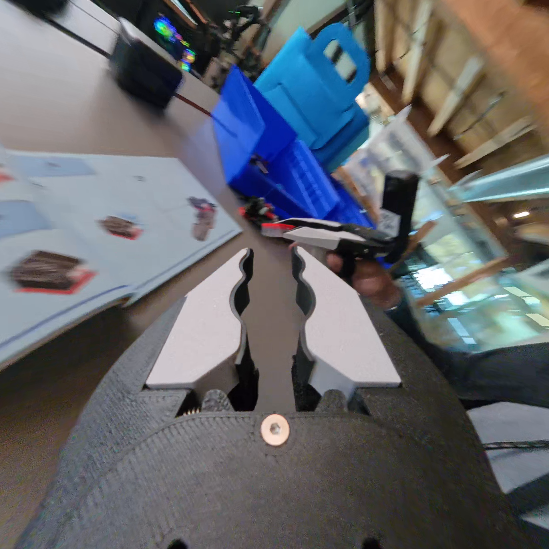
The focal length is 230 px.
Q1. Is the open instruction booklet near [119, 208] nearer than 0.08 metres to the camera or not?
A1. no

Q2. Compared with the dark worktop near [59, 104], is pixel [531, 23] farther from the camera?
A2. yes

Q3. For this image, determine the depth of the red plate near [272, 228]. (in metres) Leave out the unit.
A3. 0.272

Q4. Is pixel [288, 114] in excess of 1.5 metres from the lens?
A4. no

